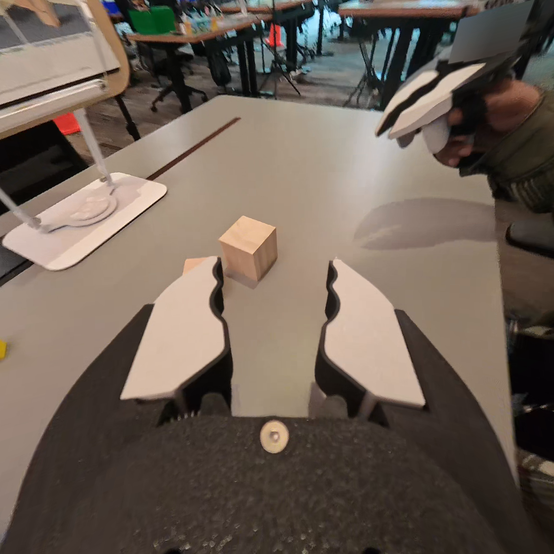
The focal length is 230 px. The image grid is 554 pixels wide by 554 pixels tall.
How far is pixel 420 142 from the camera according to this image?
497 mm

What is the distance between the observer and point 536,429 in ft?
0.797

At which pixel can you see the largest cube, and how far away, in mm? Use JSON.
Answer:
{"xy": [248, 252], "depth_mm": 261}

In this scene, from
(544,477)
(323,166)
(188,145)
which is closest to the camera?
(544,477)

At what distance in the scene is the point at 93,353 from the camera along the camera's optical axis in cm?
25.0

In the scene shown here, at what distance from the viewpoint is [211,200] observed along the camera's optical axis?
1.345 ft

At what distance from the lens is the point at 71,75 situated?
29.7 centimetres

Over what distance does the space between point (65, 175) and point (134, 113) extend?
2.548 m

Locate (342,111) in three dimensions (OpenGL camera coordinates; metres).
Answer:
(0.176, 0.446, -0.626)

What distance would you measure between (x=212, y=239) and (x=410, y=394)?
12.91 inches

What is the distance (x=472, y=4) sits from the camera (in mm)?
1089

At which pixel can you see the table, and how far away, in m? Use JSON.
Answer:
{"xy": [299, 168], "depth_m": 0.462}

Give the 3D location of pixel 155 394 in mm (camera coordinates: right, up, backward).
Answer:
(-32, -31, -60)

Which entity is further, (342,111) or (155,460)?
(342,111)

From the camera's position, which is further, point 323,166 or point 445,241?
point 323,166

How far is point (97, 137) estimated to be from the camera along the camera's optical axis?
2427 millimetres

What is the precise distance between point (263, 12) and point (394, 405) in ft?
11.694

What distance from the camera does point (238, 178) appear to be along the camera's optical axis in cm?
44.9

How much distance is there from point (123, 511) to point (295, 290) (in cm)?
25.2
